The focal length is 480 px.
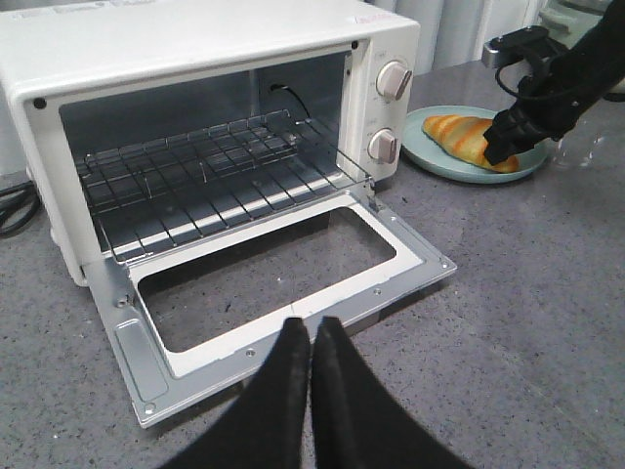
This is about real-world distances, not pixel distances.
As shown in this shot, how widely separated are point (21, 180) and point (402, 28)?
1.525 ft

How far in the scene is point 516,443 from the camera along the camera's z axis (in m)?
0.343

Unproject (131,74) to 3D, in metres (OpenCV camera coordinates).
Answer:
(-0.124, -0.096, 0.332)

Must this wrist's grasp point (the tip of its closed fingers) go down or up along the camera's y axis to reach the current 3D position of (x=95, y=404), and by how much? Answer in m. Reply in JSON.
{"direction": "down", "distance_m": 0.104}

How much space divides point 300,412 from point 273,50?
347 mm

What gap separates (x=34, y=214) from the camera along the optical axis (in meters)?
0.524

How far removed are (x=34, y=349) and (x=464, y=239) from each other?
0.416m

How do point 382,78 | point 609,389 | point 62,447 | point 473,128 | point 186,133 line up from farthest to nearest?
point 473,128, point 186,133, point 382,78, point 609,389, point 62,447

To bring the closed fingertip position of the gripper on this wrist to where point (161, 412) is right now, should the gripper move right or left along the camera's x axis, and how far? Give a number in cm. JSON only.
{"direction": "left", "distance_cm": 9.8}

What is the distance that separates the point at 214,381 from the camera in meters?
0.334

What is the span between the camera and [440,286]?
1.521 ft

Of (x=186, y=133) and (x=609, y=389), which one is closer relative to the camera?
(x=609, y=389)

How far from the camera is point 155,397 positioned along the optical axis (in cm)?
32.3

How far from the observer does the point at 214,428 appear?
6.9cm

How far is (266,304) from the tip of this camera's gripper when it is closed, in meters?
0.325

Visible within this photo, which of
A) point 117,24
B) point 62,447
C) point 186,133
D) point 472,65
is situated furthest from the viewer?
point 472,65

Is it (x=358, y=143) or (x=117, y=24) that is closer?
(x=117, y=24)

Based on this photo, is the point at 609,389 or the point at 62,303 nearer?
the point at 609,389

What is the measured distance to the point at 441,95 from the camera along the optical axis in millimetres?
830

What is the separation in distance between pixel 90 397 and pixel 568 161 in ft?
2.075

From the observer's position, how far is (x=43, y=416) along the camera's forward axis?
34.5cm

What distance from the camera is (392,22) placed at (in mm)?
442

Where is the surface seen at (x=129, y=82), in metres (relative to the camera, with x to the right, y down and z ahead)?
(-0.126, -0.091, 0.333)

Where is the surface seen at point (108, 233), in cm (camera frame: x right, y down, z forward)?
(-18.4, 1.6, 43.7)

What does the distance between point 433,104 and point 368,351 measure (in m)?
0.524

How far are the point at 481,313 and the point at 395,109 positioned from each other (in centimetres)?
21.7

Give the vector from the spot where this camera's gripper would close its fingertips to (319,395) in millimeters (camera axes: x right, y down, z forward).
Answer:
(2, 0, -27)
